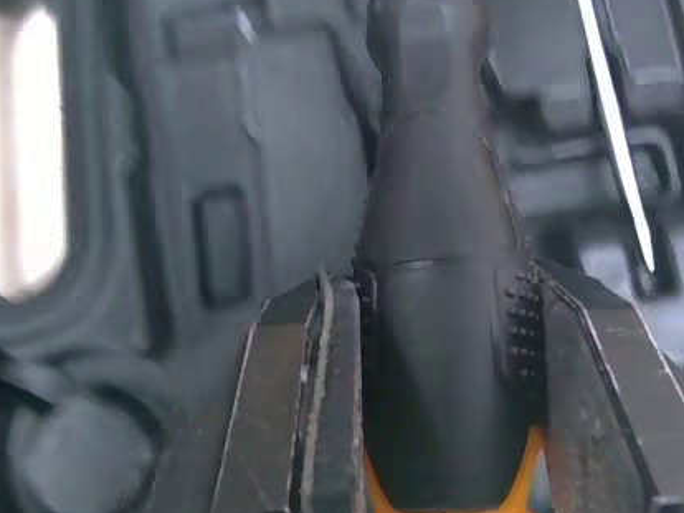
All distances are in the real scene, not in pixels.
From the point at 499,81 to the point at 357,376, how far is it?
93mm

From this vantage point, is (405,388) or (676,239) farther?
(676,239)

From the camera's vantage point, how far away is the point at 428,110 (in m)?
0.089

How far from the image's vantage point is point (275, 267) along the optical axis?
0.147m

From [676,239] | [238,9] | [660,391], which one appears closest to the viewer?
[660,391]

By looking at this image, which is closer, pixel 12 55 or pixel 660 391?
pixel 660 391

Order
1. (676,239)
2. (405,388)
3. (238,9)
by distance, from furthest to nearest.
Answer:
(238,9)
(676,239)
(405,388)

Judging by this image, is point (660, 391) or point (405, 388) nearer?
point (660, 391)

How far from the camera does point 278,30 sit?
15.6cm

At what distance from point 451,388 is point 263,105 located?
3.75 inches

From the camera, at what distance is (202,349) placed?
5.80 inches

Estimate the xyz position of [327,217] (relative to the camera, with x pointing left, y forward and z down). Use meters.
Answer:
(0.003, 0.145, -0.009)

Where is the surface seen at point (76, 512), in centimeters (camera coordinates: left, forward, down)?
(5.5, 14.2, 5.3)

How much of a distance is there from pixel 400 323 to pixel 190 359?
0.257ft

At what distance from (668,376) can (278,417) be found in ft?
0.126

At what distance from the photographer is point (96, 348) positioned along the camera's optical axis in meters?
0.148

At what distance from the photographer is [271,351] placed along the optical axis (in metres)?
0.070

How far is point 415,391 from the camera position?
0.081m

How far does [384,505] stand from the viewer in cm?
8.3

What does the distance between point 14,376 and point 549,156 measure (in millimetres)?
127

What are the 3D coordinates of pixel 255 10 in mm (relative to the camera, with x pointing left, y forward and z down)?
(22, 159, -61)

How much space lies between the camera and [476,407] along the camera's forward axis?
8.0cm

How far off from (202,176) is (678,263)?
0.106 m
